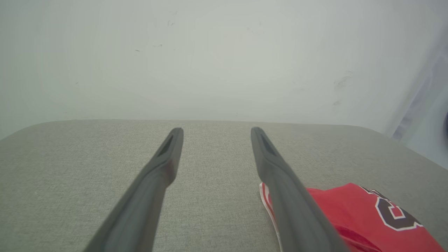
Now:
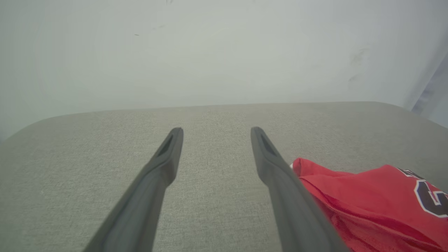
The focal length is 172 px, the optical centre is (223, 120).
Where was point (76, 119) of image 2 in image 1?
[72, 126]
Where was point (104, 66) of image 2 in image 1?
[103, 77]
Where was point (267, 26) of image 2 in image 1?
[259, 52]
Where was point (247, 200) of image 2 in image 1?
[226, 209]
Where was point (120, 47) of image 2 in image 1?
[120, 60]
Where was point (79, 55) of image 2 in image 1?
[81, 65]
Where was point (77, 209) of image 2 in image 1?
[69, 210]
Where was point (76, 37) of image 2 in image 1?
[79, 48]
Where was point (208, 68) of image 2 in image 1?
[202, 85]
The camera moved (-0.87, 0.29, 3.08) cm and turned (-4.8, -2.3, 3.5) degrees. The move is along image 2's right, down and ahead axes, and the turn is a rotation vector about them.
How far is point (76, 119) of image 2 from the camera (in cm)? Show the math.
In image 1: (72, 126)
Lens distortion: too large to triangulate
Depth ≈ 38.6 cm
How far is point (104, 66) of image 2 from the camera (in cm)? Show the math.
In image 1: (103, 77)
Lens distortion: small
Without the rotation = (103, 77) rotated by (4.8, 2.3, -3.5) degrees = (108, 70)
Disparity in x = 108 − 104 = 4 px, too small to triangulate
Depth ≈ 53.9 cm
